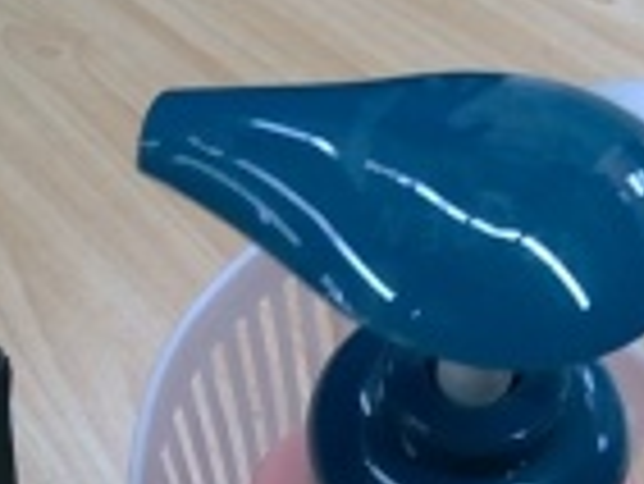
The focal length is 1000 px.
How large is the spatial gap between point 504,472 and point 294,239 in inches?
1.57

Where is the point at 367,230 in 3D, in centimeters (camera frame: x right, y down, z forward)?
(0.4, -0.1, 8.5)

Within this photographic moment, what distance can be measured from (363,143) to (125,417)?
0.196 m

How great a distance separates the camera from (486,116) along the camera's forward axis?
0.089 metres

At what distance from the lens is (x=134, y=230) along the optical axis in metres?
0.309

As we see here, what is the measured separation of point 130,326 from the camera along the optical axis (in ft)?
0.938

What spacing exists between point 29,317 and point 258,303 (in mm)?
129

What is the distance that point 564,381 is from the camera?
107 mm

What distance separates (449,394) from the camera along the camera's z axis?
0.343 ft

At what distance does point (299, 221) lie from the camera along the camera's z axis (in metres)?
0.086

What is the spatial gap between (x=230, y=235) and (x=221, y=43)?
9.1cm

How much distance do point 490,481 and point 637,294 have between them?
0.033 m

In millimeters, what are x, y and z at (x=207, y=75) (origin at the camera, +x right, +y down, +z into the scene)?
(-40, -57, 355)

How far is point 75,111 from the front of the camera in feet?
1.134

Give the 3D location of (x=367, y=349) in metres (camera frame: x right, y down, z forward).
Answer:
(0.005, 0.013, 0.116)

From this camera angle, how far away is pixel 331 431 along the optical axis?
0.377 feet

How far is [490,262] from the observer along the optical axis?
83mm
